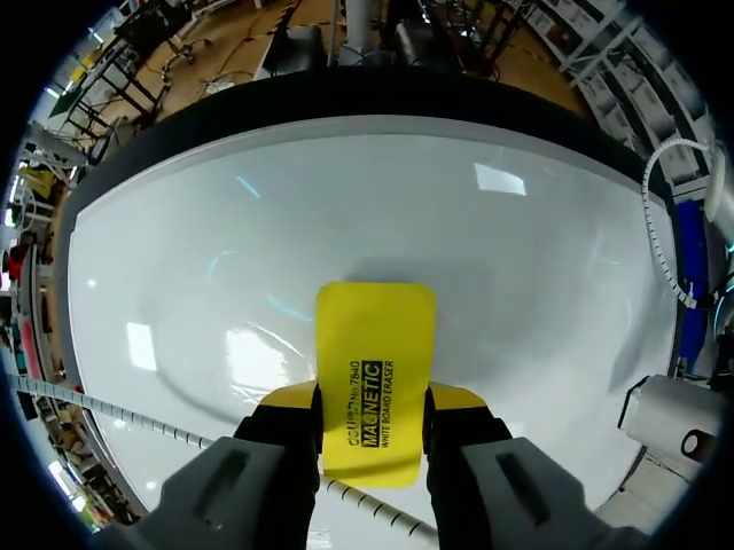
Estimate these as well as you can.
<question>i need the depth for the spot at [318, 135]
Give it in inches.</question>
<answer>4.9 inches</answer>
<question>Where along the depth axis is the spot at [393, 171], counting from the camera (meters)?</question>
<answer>0.125 meters</answer>
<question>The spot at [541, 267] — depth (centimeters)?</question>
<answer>12.7 centimeters</answer>
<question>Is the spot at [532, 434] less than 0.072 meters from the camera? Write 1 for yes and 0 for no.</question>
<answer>0</answer>
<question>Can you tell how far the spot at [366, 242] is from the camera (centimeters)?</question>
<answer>12.4 centimeters</answer>
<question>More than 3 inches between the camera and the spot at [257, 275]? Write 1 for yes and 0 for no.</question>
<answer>1</answer>
